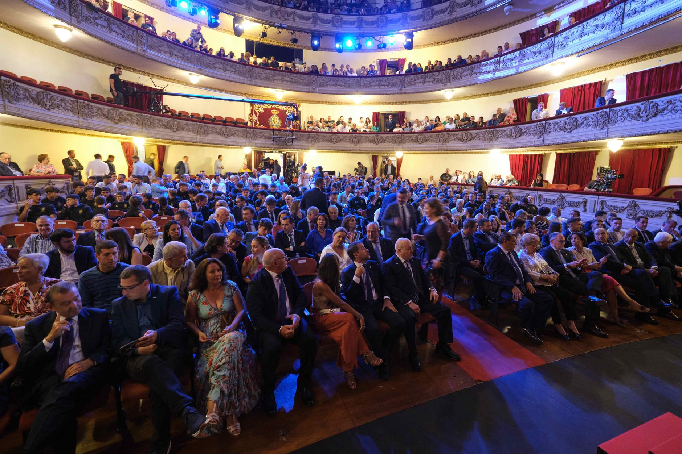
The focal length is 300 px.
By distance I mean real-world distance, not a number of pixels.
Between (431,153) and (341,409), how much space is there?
15.6 m

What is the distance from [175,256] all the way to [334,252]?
1.48 metres

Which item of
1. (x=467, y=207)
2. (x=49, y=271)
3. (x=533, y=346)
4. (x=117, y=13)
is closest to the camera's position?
(x=49, y=271)

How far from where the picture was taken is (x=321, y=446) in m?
2.12

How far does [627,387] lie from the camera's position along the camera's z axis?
8.88 feet

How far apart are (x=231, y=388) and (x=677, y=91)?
11.0 m

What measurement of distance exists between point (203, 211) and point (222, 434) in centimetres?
427

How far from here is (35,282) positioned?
2353 mm

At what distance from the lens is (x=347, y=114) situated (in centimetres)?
1766

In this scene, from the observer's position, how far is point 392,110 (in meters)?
17.1

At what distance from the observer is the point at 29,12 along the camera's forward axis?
7.81 metres

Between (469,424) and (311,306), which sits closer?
(469,424)

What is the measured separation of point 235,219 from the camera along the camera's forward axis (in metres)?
5.85

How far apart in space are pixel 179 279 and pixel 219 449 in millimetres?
1387

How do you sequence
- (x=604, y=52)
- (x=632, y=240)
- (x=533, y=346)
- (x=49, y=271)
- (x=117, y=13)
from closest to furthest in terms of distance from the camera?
(x=49, y=271) < (x=533, y=346) < (x=632, y=240) < (x=604, y=52) < (x=117, y=13)

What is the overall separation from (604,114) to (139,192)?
13340 millimetres

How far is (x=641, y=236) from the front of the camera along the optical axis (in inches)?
193

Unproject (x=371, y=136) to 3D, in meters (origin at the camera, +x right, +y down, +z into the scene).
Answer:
(1.63, -4.87, 16.09)

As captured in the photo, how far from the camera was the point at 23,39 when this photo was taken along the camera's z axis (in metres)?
9.05

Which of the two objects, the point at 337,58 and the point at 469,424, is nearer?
the point at 469,424

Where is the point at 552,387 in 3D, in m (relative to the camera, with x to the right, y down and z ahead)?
(1.91, 1.44, 2.71)

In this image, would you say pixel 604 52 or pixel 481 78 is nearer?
pixel 604 52

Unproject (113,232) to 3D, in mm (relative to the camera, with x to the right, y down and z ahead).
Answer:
(-2215, 46, 3001)
